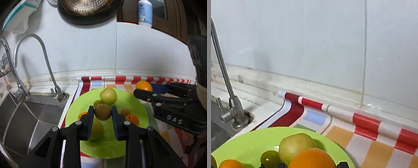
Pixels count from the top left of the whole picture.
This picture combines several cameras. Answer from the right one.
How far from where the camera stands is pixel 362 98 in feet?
0.938

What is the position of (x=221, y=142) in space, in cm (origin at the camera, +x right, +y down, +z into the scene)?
(-18.1, 10.7, 32.0)

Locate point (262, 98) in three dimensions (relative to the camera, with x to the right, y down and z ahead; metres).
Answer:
(-0.116, 0.031, 0.412)

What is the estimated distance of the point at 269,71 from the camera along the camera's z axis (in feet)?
1.285

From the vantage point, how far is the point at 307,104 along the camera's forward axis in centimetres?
32.2

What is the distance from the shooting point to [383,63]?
243 millimetres

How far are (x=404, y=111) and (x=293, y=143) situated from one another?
16.4 cm

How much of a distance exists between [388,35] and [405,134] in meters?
0.135

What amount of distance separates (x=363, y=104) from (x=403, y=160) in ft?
0.349

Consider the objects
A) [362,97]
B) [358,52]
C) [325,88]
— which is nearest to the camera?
[358,52]

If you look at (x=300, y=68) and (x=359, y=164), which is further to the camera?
(x=300, y=68)

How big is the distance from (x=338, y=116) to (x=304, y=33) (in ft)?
0.476

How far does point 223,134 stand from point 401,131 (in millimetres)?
326

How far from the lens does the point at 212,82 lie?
0.544 meters

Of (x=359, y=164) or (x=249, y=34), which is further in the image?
(x=249, y=34)

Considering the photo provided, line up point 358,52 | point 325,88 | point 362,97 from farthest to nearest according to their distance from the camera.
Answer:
point 325,88 > point 362,97 > point 358,52

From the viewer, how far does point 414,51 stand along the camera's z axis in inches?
8.28

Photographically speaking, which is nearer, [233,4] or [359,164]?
[359,164]

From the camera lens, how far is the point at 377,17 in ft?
0.724

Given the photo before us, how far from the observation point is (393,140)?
0.831 ft

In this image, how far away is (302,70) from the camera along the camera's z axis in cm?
33.5

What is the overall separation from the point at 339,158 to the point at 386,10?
0.197 meters

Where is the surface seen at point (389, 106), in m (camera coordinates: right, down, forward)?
(0.111, 0.030, 0.262)
